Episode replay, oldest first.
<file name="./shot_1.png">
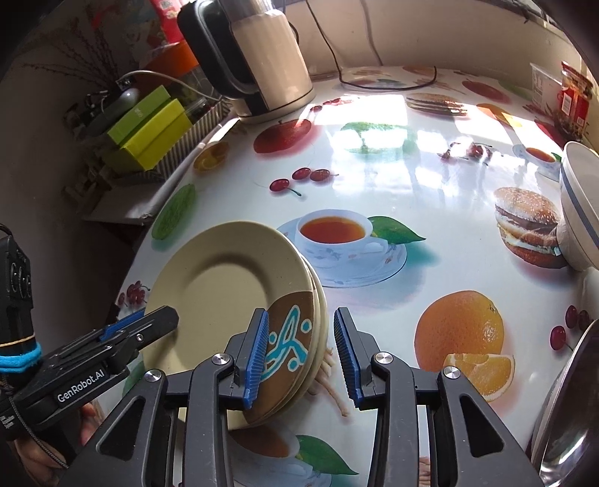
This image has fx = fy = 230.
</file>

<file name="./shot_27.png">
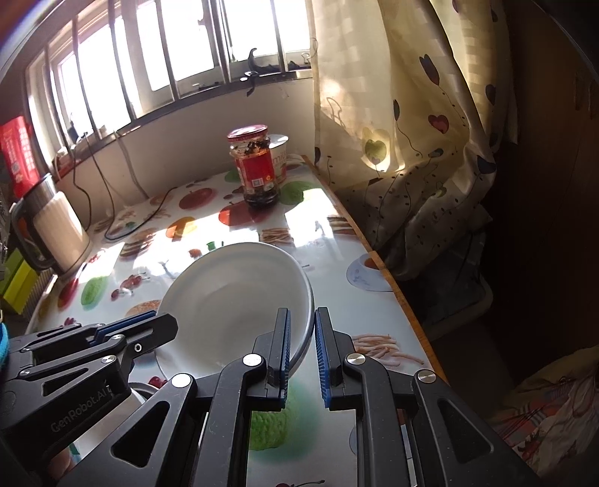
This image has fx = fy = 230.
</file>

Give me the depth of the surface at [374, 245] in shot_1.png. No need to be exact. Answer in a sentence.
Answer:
The camera depth at the surface at [374, 245] in shot_1.png is 159 millimetres.
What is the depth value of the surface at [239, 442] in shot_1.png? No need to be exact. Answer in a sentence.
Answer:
The z-distance from the camera to the surface at [239, 442] in shot_1.png is 116 millimetres.
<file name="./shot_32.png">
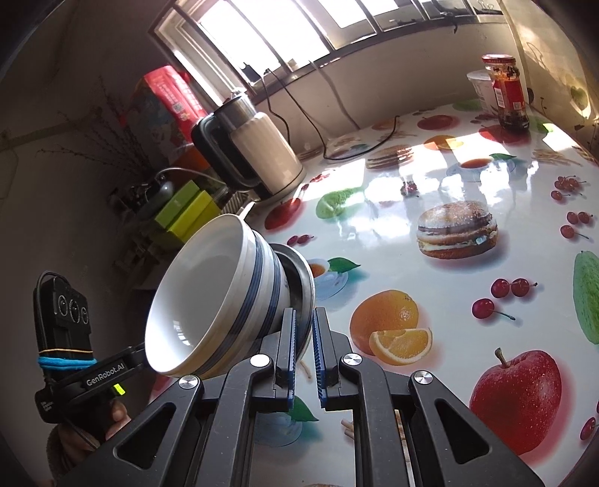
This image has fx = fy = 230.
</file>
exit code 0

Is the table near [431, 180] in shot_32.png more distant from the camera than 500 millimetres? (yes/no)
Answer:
no
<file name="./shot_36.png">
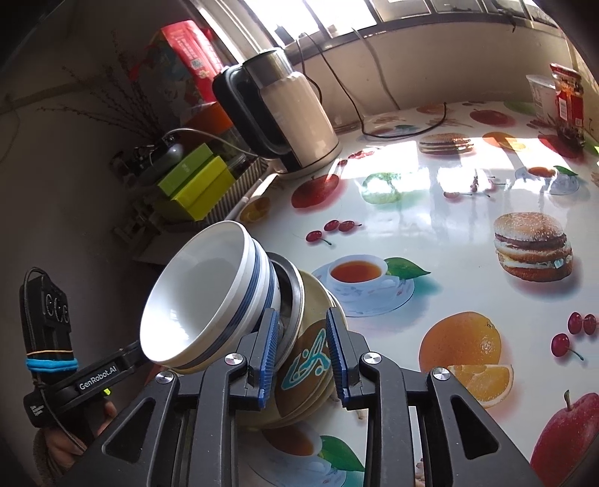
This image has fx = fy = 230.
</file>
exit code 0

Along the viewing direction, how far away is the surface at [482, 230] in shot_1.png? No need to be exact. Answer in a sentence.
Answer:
The surface at [482, 230] in shot_1.png lies at roughly 133 millimetres from the camera.
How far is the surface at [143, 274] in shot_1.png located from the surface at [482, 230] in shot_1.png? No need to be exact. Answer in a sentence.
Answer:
The vector from the surface at [143, 274] in shot_1.png to the surface at [482, 230] in shot_1.png has a length of 348 millimetres.
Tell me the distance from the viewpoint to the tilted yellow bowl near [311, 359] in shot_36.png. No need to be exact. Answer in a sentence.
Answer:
In camera coordinates, the tilted yellow bowl near [311, 359] in shot_36.png has a depth of 147 millimetres.
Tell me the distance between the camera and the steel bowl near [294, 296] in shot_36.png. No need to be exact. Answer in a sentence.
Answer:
From the lens, the steel bowl near [294, 296] in shot_36.png is about 149 millimetres away.
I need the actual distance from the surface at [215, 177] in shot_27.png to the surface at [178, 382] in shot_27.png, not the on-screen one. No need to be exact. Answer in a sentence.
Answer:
The straight-line distance between the surface at [215, 177] in shot_27.png and the surface at [178, 382] in shot_27.png is 557 millimetres.
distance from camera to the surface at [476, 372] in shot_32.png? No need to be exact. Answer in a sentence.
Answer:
In camera coordinates, the surface at [476, 372] in shot_32.png has a depth of 113 millimetres.
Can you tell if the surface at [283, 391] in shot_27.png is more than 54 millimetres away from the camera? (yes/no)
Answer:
yes
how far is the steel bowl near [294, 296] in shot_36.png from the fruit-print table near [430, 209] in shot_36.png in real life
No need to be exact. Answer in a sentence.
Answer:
The fruit-print table near [430, 209] in shot_36.png and the steel bowl near [294, 296] in shot_36.png sit about 173 millimetres from each other.
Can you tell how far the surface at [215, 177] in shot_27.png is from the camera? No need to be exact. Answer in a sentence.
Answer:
The surface at [215, 177] in shot_27.png sits 535 millimetres from the camera.
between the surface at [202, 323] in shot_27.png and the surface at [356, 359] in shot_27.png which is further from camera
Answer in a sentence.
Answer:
Between the surface at [202, 323] in shot_27.png and the surface at [356, 359] in shot_27.png, the greater distance from the camera belongs to the surface at [202, 323] in shot_27.png.
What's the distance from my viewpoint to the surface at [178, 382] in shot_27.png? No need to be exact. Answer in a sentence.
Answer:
Looking through the camera, the surface at [178, 382] in shot_27.png is about 62 millimetres away.
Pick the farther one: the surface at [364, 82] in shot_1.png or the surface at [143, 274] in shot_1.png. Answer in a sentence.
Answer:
Of the surface at [364, 82] in shot_1.png and the surface at [143, 274] in shot_1.png, the more distant from the viewpoint is the surface at [364, 82] in shot_1.png.
